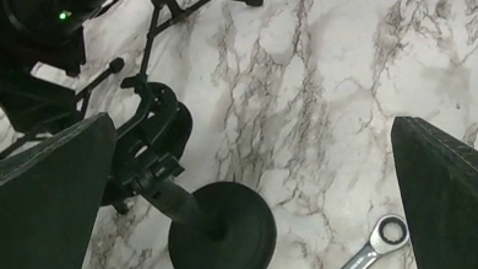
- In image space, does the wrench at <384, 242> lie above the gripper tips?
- no
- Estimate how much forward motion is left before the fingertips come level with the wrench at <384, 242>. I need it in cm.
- roughly 8.3 centimetres
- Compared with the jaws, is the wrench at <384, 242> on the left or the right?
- right
